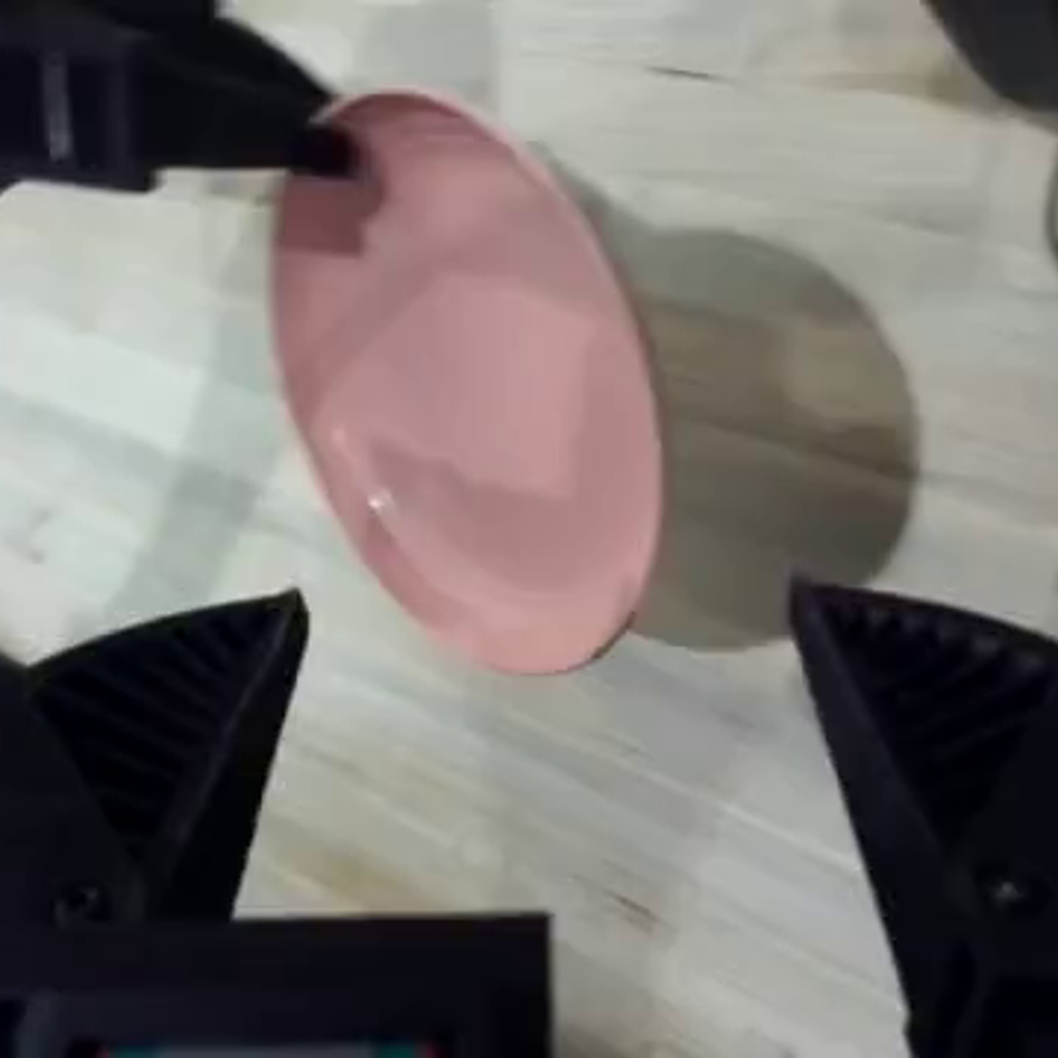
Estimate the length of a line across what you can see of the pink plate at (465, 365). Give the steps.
True span ≈ 16.9 cm
Edge pixels: (353, 101), (586, 660)
Span in pixels = √((586 - 353)² + (660 - 101)²) = 606 px
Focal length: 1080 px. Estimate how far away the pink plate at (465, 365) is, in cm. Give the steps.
Distance = focal length × true span / span in pixels = 1080 × 16.9 / 606 = 30.1 cm
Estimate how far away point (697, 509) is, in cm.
43.7
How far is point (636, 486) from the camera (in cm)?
27.3
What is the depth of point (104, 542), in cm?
61.6
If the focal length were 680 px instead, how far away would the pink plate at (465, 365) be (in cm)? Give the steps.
Distance = focal length × true span / span in pixels = 680 × 16.9 / 606 = 19.0 cm
